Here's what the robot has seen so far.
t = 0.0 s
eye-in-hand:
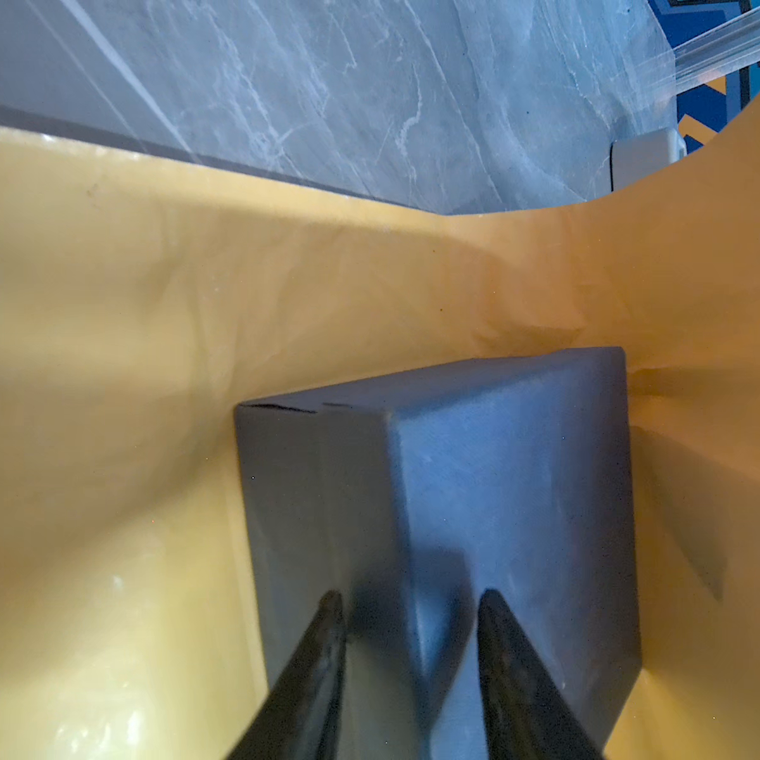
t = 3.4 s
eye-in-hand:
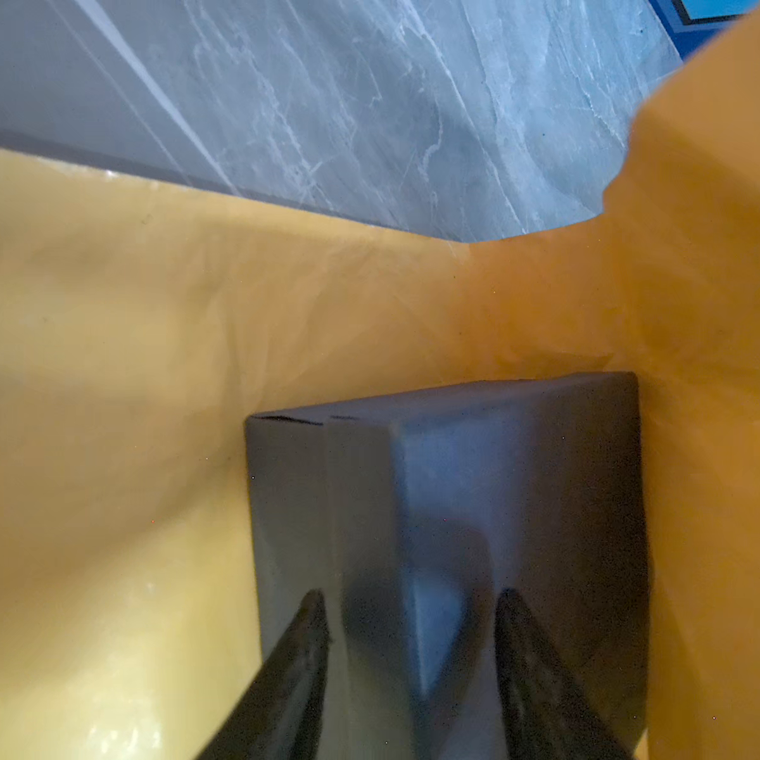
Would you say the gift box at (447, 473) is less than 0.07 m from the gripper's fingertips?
yes
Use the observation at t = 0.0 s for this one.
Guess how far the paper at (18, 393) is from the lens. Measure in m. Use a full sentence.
The range from the camera to the paper at (18, 393) is 0.098 m.
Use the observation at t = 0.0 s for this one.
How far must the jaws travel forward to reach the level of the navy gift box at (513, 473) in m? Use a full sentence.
The approach-axis offset between the TCP and the navy gift box at (513, 473) is 0.023 m.
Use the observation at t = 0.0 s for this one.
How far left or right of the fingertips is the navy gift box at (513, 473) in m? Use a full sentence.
The side offset from the fingertips to the navy gift box at (513, 473) works out to 0.026 m to the right.
